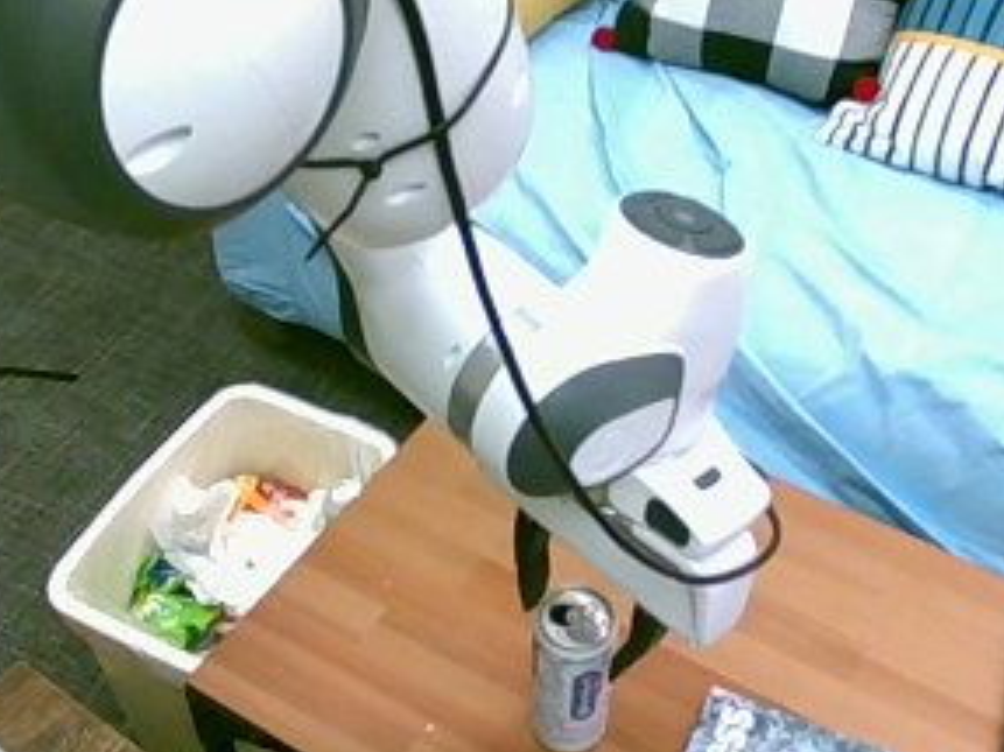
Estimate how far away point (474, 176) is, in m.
0.496
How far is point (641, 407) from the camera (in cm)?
68.4
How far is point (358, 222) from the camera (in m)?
0.503
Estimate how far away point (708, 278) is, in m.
0.691
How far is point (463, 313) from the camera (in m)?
0.696
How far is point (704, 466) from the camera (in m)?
0.787
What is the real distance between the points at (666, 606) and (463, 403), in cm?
22.0
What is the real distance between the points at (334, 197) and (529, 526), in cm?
45.6
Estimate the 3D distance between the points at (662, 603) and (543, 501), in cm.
10.2
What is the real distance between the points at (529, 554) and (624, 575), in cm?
9.6
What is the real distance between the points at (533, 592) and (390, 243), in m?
0.475
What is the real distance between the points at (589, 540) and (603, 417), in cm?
20.4
